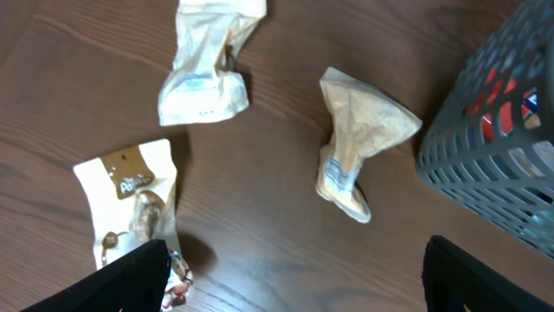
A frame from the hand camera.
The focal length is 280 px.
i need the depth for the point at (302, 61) The depth is 438 millimeters.
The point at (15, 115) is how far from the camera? Depth: 423 millimeters.
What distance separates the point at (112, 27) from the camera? That's 449 millimeters.
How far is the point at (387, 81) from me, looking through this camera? It's about 431 millimeters away.
